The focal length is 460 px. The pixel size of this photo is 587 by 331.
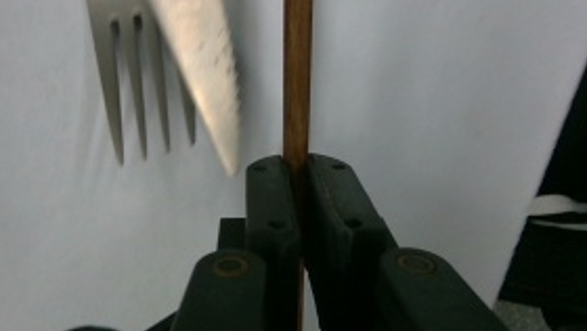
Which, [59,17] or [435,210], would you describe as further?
[435,210]

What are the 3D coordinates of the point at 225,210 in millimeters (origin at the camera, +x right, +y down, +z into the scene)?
(-19, 12, 122)

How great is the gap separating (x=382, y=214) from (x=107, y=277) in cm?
7.7

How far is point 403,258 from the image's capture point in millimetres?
72

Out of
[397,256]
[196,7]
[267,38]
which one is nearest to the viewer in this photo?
[397,256]

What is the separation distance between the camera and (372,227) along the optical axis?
7.4cm

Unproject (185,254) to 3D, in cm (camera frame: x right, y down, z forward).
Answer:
(-3.0, 2.4, 12.2)

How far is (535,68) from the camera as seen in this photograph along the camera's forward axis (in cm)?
12.7

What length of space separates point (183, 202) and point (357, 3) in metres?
0.069

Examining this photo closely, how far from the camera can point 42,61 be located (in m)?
0.110

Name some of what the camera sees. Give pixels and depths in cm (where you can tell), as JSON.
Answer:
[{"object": "fork", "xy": [131, 68], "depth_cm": 11.1}, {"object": "chopstick", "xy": [296, 36]}, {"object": "knife", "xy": [193, 26], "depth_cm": 9.4}]

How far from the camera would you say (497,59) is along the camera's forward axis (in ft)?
0.412

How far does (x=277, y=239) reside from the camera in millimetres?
74

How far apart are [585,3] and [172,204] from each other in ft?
0.402

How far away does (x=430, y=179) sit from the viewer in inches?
5.05

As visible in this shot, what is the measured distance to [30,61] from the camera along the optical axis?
110 mm

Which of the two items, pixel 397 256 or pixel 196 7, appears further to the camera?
pixel 196 7

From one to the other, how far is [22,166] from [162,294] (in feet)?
0.167
